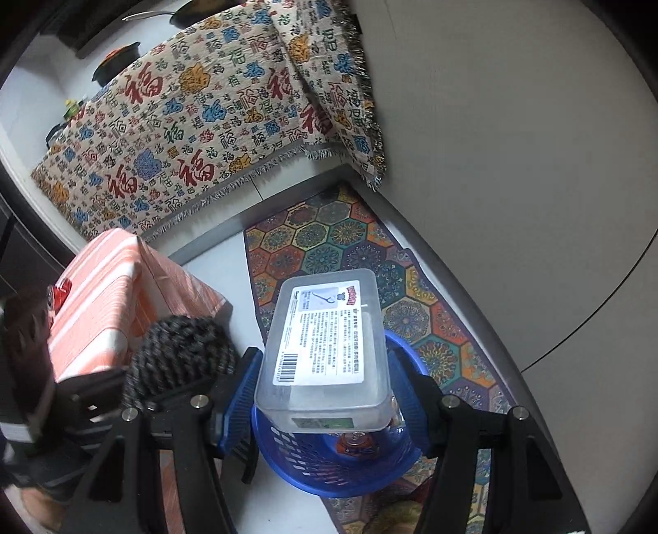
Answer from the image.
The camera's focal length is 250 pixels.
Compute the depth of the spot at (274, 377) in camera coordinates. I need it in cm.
10.2 centimeters.

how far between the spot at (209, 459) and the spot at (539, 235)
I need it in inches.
15.3 inches.

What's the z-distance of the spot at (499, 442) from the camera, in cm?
5.5 centimeters.

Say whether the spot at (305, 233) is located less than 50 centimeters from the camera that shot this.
Nope.

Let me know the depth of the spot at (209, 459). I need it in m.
0.052 meters.

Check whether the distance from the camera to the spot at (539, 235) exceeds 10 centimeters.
Yep.

